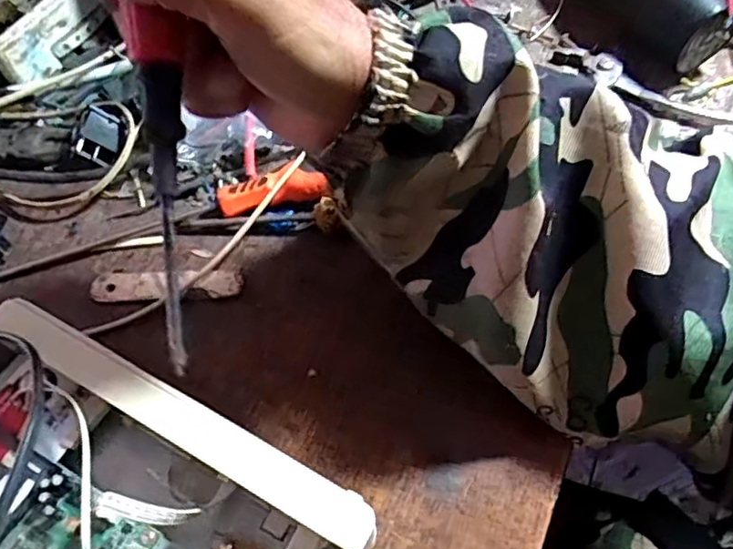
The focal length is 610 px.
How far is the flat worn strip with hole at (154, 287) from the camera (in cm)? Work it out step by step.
Edge pixels: (89, 288), (243, 283)
Real span ≈ 9.1 cm
Apparent span = √((243 - 89)² + (288 - 283)²) = 154 px
Distance from the camera = focal length × real span / apparent span = 610 × 9.1 / 154 = 36.0 cm
